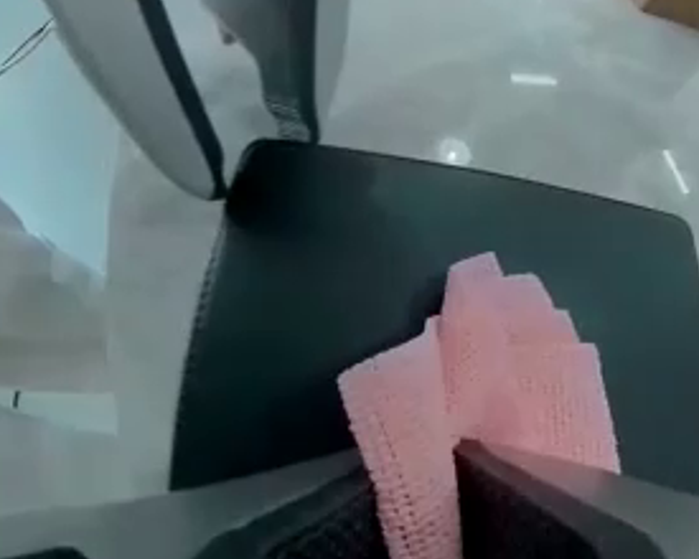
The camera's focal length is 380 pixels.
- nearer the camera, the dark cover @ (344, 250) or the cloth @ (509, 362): The cloth.
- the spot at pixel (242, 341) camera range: 13.5 cm.
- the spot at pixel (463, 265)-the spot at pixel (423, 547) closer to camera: The spot at pixel (423, 547).
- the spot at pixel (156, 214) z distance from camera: 15.3 cm.
